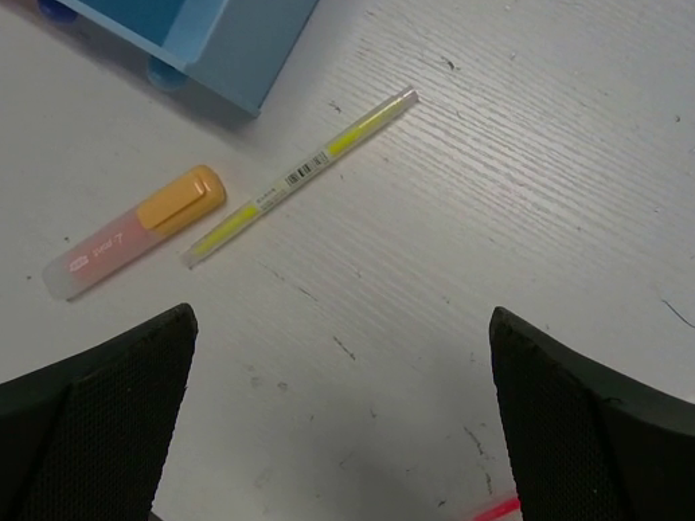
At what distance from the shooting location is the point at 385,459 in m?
0.27

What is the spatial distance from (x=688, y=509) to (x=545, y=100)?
0.746ft

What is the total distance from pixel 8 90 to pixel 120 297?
147 millimetres

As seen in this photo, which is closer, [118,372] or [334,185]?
[118,372]

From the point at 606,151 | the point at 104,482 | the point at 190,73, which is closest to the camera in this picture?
the point at 104,482

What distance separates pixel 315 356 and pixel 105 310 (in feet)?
0.42

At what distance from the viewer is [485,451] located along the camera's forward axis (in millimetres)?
257

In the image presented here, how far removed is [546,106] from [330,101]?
0.356 feet

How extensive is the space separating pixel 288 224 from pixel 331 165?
39 millimetres

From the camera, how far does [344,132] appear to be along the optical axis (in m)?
0.27

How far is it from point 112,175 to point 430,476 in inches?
9.51

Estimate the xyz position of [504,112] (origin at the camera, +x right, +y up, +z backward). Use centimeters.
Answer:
(7.7, 7.3, -25.5)

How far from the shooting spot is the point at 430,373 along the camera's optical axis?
264 mm

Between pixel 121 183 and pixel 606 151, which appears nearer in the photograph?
pixel 606 151

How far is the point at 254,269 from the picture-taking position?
0.28 m

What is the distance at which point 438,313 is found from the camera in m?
0.26

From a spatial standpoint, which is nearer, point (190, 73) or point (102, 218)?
point (190, 73)

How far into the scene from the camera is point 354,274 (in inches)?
10.74

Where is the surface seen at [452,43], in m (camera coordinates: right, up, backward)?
(0.053, 0.109, -0.261)

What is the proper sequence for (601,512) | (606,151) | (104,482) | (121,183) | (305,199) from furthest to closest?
(121,183)
(305,199)
(606,151)
(104,482)
(601,512)

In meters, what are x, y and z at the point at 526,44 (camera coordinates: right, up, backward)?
(0.087, 0.105, -0.253)

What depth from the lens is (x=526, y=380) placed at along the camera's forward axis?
0.11m

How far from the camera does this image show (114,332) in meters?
0.31
